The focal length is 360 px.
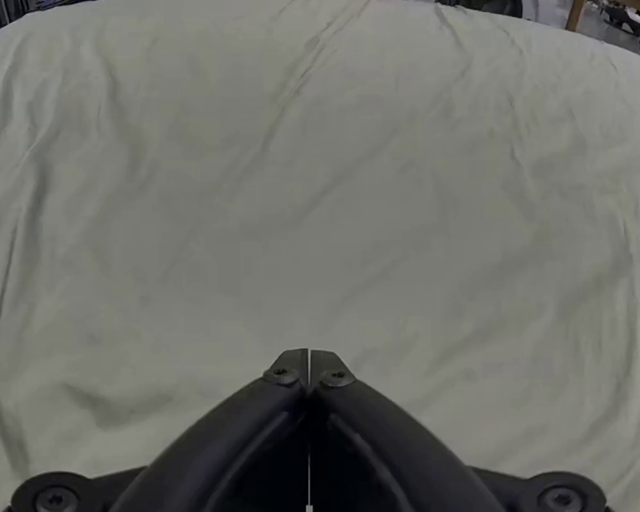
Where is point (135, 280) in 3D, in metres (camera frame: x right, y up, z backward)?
(-0.111, -0.018, -0.204)

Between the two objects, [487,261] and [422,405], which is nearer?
[422,405]

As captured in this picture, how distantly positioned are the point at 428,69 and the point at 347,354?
1.191ft

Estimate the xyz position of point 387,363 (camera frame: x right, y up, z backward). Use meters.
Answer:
(0.035, -0.057, -0.185)

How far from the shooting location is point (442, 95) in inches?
13.84

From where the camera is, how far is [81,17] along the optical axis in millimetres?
557

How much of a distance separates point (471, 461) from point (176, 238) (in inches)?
8.36

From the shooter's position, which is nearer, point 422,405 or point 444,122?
point 422,405

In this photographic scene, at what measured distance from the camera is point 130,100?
0.33m

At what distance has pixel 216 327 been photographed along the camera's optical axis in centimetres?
19.2

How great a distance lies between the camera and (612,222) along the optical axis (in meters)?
0.24

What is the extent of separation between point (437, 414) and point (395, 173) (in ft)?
0.57

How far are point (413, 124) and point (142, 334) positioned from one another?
27.9cm

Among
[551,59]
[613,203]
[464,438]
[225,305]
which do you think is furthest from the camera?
[551,59]

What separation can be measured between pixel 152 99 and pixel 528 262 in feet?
1.22

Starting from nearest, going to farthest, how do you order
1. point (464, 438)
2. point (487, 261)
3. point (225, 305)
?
point (464, 438), point (225, 305), point (487, 261)

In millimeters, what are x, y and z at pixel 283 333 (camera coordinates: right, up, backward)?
(-19, -42, -193)

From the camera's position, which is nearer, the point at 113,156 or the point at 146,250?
the point at 146,250

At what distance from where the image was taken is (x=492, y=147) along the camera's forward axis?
0.30 metres

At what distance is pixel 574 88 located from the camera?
1.294ft

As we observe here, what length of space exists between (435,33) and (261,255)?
0.50m

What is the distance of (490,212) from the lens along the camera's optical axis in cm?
24.9

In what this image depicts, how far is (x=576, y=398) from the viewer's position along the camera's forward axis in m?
0.17
